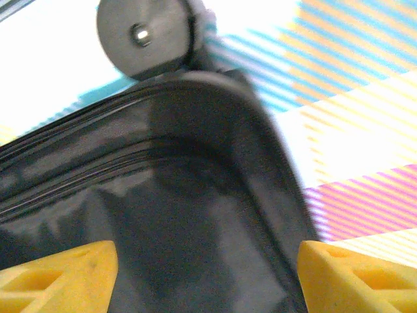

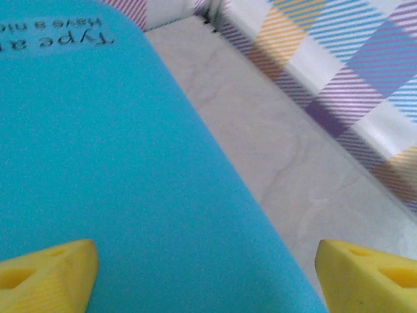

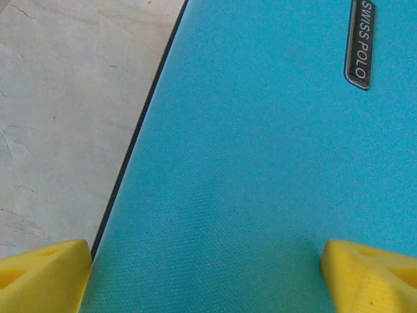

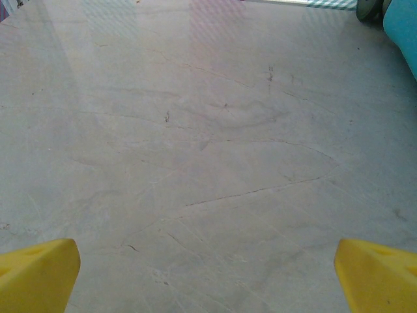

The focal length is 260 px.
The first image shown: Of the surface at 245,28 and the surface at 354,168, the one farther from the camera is the surface at 354,168.
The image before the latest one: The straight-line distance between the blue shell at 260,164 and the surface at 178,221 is 42 mm.
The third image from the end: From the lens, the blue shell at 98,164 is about 117 mm away.
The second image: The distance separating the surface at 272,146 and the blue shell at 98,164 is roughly 332 mm.
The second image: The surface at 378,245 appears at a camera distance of 372 mm.
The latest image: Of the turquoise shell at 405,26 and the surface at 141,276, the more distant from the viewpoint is the turquoise shell at 405,26.
